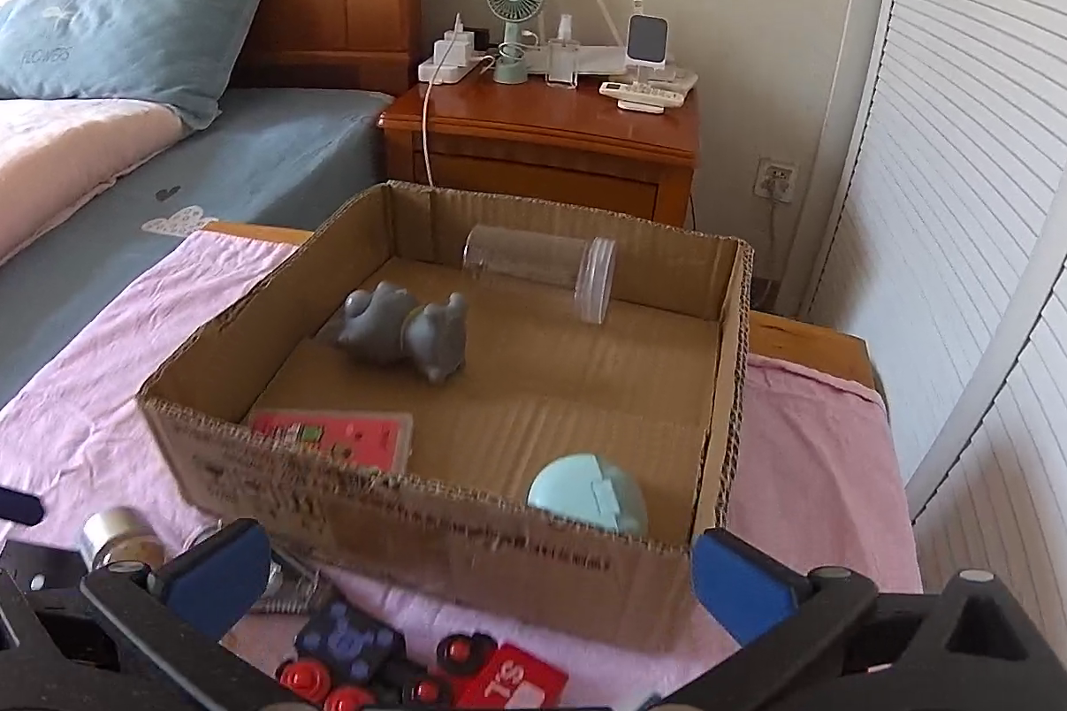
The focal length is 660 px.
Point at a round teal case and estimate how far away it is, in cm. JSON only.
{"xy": [588, 493], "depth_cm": 28.1}
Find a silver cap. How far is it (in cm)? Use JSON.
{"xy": [119, 528], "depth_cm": 25.6}
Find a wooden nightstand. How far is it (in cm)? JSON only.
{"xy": [551, 133], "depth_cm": 88.4}
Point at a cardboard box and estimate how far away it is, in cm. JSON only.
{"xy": [294, 470], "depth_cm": 24.9}
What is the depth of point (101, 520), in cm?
25.8
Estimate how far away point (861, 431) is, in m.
0.355
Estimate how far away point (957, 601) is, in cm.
6.9
